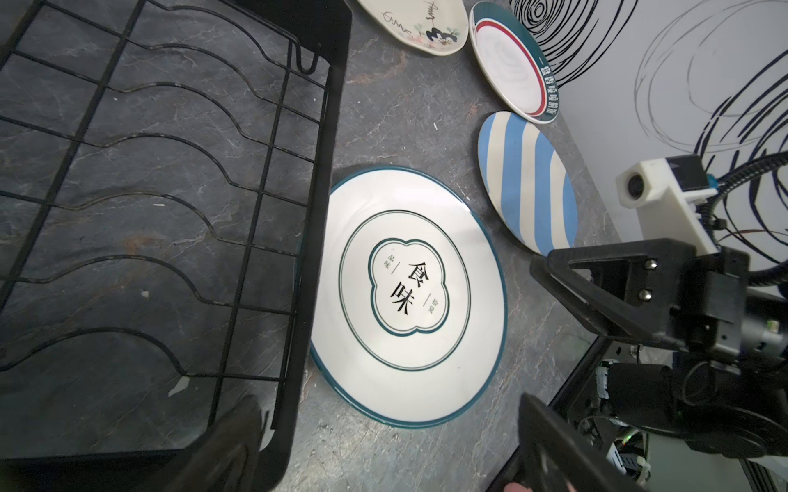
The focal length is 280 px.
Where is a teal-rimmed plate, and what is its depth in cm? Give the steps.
Position in the image: (408, 329)
Opposite edges: (396, 426), (429, 176)
Span in pixels = √((429 - 396)² + (426 - 176)²) = 252 px
Real span ≈ 21.4 cm
Depth = focal length × real span / span in pixels = 280 × 21.4 / 252 = 23.8 cm
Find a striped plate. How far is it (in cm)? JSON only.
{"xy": [521, 166], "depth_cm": 39.0}
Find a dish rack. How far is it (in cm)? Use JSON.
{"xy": [170, 105], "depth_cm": 19.1}
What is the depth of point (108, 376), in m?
0.14
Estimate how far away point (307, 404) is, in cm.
18.9
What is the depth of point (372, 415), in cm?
19.8
